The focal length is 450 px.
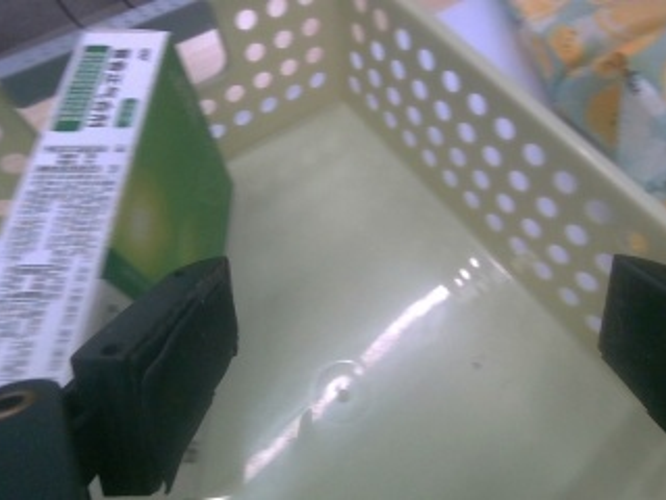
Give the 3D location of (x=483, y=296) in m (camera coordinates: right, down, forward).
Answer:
(0.070, 0.022, 0.204)

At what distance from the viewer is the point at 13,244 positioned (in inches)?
4.69

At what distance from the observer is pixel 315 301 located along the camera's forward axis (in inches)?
8.20

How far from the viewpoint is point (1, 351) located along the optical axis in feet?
0.350

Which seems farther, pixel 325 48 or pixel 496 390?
pixel 325 48

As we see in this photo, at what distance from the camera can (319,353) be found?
0.198 m

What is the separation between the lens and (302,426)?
0.609ft

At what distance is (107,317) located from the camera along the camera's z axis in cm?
11.6

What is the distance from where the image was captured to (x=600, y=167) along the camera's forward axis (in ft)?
0.458

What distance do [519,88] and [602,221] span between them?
0.055 metres

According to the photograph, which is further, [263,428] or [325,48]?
[325,48]

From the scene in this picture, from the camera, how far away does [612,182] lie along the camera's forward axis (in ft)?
0.451

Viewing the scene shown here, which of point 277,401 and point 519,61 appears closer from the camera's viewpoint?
point 277,401

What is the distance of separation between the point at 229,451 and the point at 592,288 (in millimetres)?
157

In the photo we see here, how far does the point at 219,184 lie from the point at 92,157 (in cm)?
7.8

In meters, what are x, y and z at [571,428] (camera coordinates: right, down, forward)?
(0.099, 0.074, 0.178)

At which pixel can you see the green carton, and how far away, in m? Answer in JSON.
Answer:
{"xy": [90, 196], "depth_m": 0.125}

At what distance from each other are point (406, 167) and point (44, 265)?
168mm
